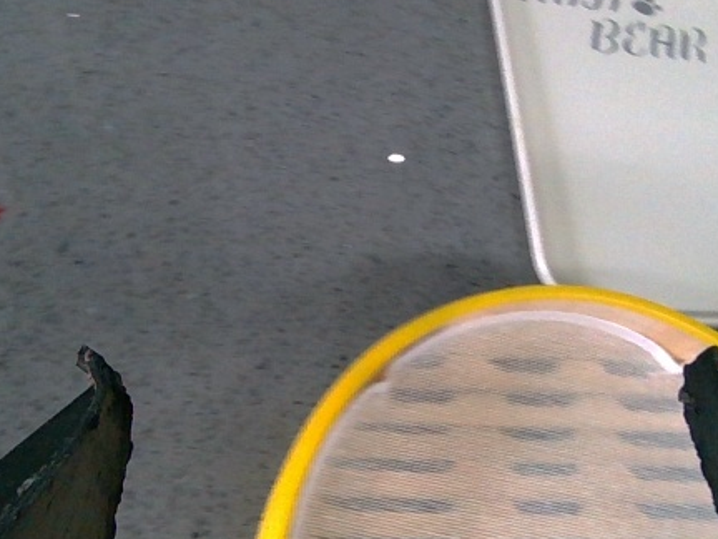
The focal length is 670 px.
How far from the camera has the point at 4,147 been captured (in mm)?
313

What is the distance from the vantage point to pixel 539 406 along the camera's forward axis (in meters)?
0.267

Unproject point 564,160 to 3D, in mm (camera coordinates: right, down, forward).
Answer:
(112, -59, 363)

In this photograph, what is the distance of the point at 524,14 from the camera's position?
42.3 cm

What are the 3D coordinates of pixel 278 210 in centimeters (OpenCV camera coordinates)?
(-3.9, -2.9, 32.2)

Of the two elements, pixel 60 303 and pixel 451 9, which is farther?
pixel 451 9

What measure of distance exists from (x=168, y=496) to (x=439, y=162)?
207mm

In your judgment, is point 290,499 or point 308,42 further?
point 308,42

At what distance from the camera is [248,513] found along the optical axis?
0.844 ft

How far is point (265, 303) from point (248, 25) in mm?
179

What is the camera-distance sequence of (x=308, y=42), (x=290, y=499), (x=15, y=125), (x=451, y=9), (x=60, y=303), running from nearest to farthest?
(x=290, y=499) < (x=60, y=303) < (x=15, y=125) < (x=308, y=42) < (x=451, y=9)

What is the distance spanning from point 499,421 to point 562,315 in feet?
0.158

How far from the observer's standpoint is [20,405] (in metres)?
0.260

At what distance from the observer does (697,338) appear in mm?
257

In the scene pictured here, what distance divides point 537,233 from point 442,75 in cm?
11.6

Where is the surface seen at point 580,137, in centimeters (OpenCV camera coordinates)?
(12.5, -7.4, 37.5)

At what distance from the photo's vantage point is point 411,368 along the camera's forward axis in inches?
9.86

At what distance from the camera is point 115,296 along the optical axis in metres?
0.288

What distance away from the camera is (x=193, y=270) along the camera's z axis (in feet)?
0.984

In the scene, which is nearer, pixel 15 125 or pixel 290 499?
pixel 290 499

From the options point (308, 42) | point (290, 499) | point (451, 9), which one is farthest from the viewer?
point (451, 9)

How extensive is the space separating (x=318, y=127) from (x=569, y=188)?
0.448ft

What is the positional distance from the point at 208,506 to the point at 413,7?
1.026 feet
